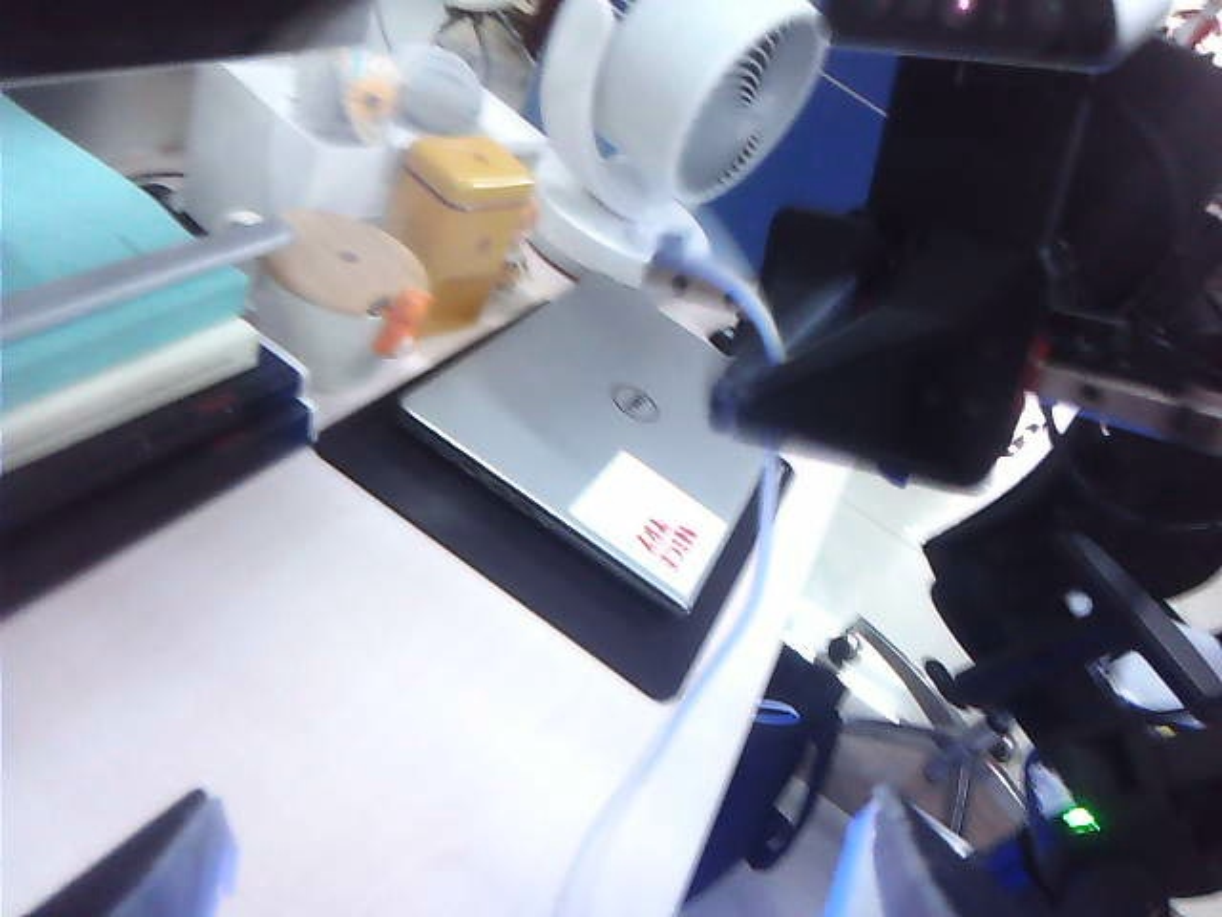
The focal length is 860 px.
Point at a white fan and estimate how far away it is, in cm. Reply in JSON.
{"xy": [673, 94], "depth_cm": 71.5}
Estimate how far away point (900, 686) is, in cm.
173.7
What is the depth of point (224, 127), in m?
0.580
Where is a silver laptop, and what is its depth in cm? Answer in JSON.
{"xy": [575, 411], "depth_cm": 64.1}
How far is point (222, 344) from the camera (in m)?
0.447
